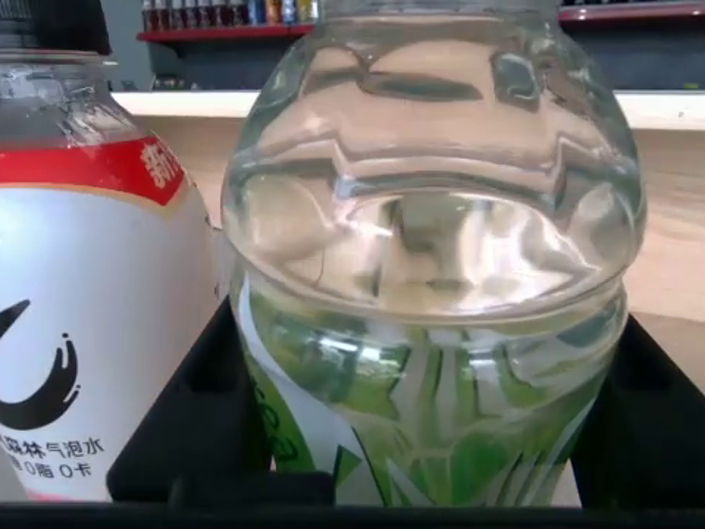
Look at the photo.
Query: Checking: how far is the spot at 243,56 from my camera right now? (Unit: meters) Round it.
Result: Its depth is about 1.96 meters.
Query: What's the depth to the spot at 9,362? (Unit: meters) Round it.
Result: 0.11 meters from the camera.
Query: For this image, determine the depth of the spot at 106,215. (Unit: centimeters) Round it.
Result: It's about 11 centimeters away.
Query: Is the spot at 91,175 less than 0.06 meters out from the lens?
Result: no
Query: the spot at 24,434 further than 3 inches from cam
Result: yes
